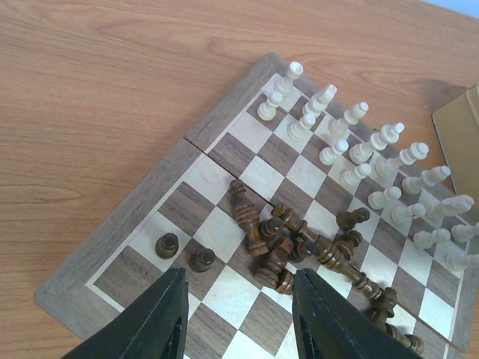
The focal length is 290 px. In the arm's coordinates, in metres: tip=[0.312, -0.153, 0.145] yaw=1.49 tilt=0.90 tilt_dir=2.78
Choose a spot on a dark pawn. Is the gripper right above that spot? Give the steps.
Dark pawn: pixel (346, 220)
Going straight down, the gripper lands at: (187, 298)
Error right in the picture: about 0.123 m
Error up in the picture: about 0.060 m
Picture right, in the arm's axes = (cos(yaw), sin(yaw)) = (cos(1.49), sin(1.49)) = (0.081, 0.997)
Picture up, in the arm's axes = (-sin(yaw), cos(yaw)) = (-0.997, 0.081)
Move = error right * picture right + error up * picture up = 0.123 * (0.081, 0.997) + 0.060 * (-0.997, 0.081) = (-0.050, 0.127) m
New position = tip + move = (0.312, -0.153) + (-0.050, 0.127) = (0.262, -0.026) m
Distance to move = sqrt((-0.050)^2 + 0.127^2) = 0.136 m
Lined up (within 0.02 m)? 0.136 >= 0.02, so no
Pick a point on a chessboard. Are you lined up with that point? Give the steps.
Chessboard: pixel (240, 318)
Going straight down, the gripper lands at: (187, 298)
Error right in the picture: about 0.036 m
Error up in the picture: about -0.011 m
Picture right, in the arm's axes = (cos(yaw), sin(yaw)) = (cos(1.49), sin(1.49)) = (0.081, 0.997)
Picture up, in the arm's axes = (-sin(yaw), cos(yaw)) = (-0.997, 0.081)
Move = error right * picture right + error up * picture up = 0.036 * (0.081, 0.997) + (-0.011) * (-0.997, 0.081) = (0.014, 0.035) m
New position = tip + move = (0.312, -0.153) + (0.014, 0.035) = (0.326, -0.118) m
Distance to move = sqrt(0.014^2 + 0.035^2) = 0.038 m
Lined up (within 0.02 m)? 0.038 >= 0.02, so no
